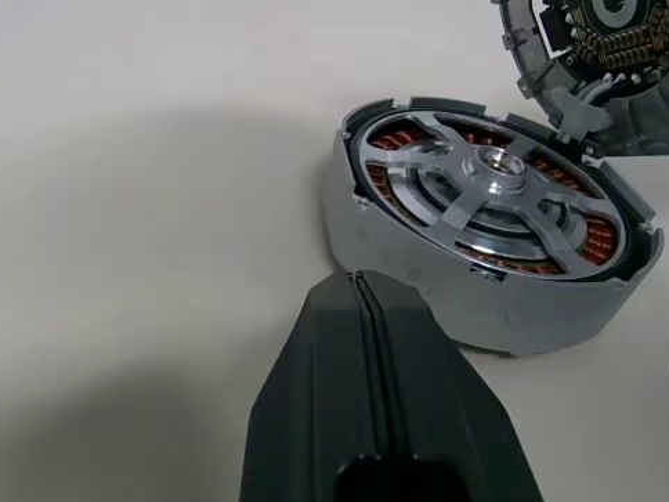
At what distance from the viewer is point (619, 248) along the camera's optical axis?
15.3 cm

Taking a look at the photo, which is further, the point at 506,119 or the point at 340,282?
the point at 506,119

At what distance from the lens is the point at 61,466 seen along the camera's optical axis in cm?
10.2

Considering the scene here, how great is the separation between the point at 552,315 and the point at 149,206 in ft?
0.39

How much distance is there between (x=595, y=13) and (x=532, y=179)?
0.159ft

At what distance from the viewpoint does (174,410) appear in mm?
115

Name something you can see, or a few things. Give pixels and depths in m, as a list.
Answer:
- spoked rotor (496,183): 0.155 m

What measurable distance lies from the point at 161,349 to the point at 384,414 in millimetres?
79

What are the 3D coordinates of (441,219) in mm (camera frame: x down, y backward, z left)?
(-8, -141, -27)

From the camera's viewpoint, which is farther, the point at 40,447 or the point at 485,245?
the point at 485,245

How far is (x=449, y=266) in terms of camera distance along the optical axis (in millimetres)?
132

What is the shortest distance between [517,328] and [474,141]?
0.07 m

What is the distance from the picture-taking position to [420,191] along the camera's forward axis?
0.496 ft

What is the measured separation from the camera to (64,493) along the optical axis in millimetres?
99

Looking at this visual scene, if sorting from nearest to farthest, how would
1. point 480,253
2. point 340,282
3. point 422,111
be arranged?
1. point 340,282
2. point 480,253
3. point 422,111

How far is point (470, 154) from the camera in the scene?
0.537 ft

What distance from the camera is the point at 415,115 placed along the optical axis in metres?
0.18

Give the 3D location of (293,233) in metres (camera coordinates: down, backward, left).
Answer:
(-0.006, -0.170, 0.013)
